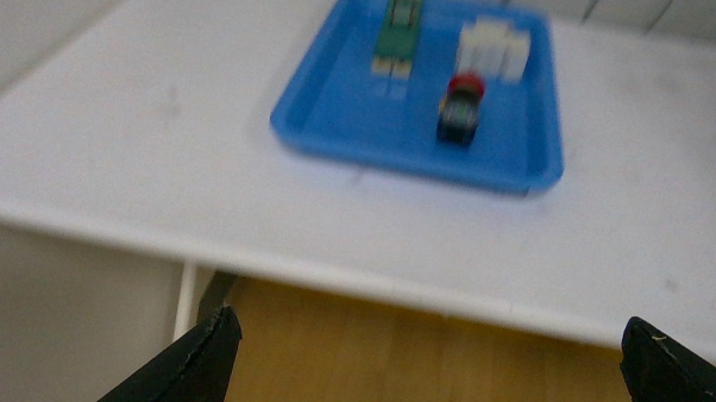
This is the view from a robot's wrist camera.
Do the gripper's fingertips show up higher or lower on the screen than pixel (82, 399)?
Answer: higher
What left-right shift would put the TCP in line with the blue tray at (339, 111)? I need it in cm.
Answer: 5.0 centimetres to the left
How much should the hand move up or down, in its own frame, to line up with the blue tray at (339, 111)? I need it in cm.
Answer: 8.4 centimetres down
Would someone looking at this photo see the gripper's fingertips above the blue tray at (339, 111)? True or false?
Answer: false
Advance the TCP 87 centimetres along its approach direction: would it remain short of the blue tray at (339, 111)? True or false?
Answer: false
